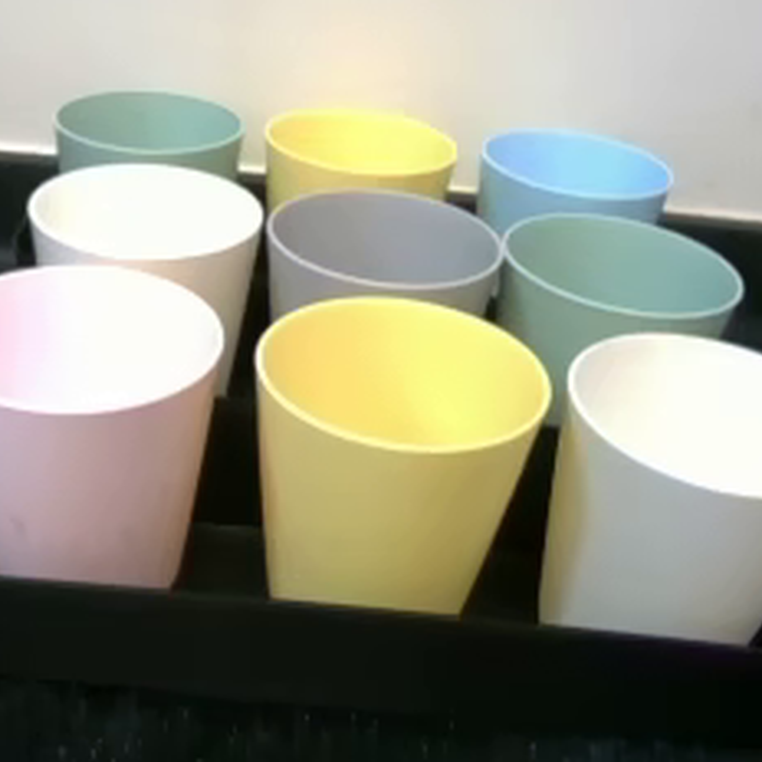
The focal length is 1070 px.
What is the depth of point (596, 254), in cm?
38.5
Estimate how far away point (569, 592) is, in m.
0.29
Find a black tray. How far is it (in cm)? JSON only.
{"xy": [208, 642], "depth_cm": 27.6}
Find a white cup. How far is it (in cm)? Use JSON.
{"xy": [645, 507], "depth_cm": 25.7}
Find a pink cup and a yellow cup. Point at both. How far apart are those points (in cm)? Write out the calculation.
Pink cup: at (77, 349), depth: about 31.5 cm
Yellow cup: at (399, 382), depth: about 31.6 cm
Gap in the image plane: about 9.6 cm
Depth gap = 31.6 - 31.5 = 0.1 cm
Straight-line distance = sqrt(gap in the image plane^2 + depth gap^2) = sqrt(9.6^2 + 0.1^2) = 9.6 cm
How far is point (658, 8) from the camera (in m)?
0.44
